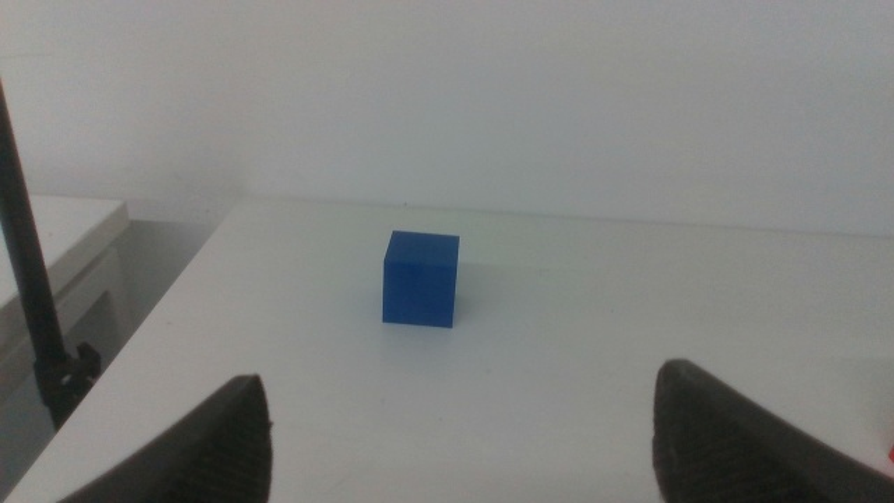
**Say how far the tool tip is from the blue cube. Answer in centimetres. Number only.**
32

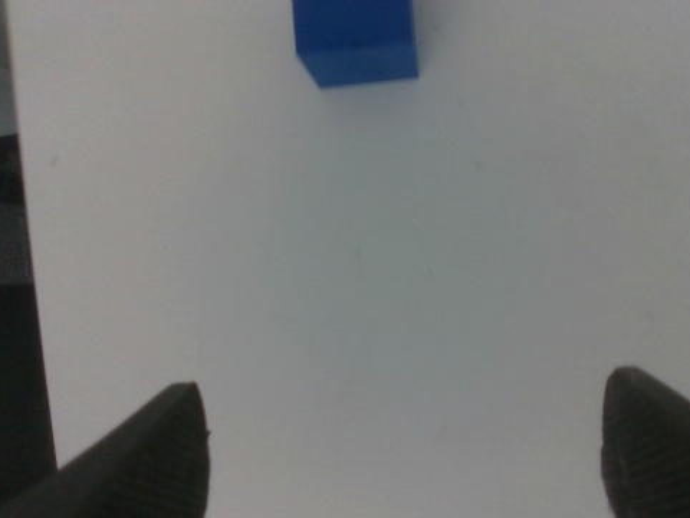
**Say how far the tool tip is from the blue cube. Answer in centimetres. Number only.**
20

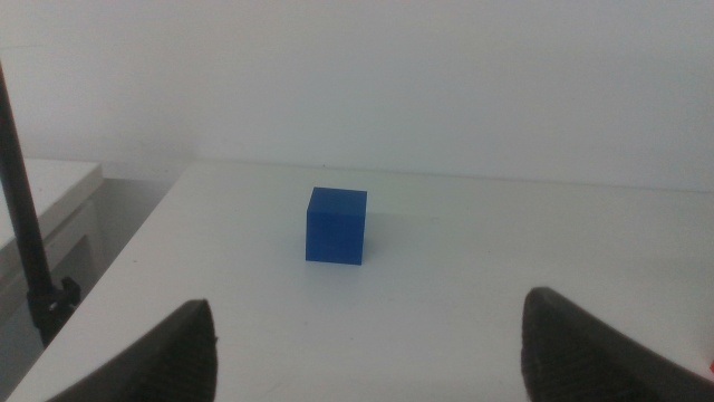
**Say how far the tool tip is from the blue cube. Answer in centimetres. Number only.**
32

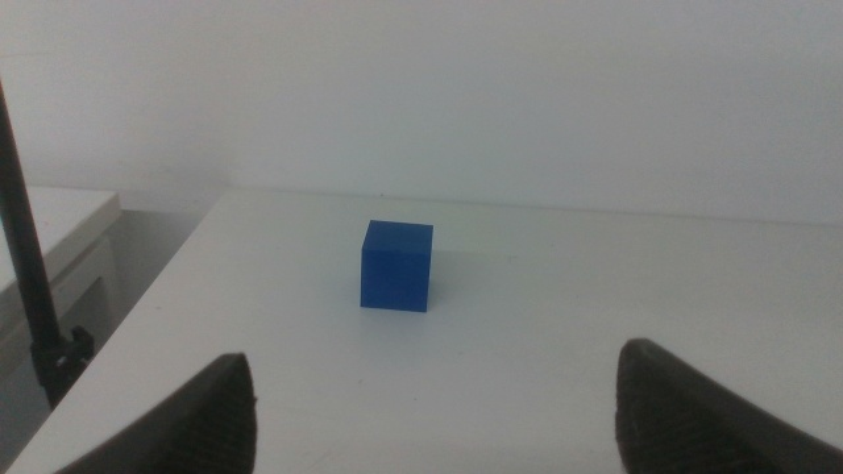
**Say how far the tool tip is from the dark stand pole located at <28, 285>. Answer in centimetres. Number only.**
43

